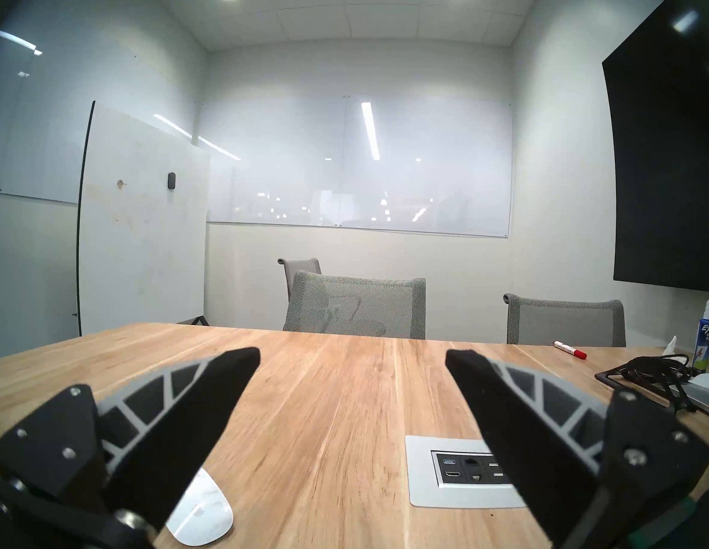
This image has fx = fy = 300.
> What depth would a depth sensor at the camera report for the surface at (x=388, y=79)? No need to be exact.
~8 feet
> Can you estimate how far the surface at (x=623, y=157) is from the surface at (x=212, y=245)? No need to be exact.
~10 feet
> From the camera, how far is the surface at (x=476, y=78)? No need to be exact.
~8 feet
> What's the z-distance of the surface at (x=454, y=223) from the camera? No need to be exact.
~8 feet
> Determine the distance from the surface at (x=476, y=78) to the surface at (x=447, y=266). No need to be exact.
~6 feet
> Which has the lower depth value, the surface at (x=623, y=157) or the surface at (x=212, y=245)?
the surface at (x=623, y=157)
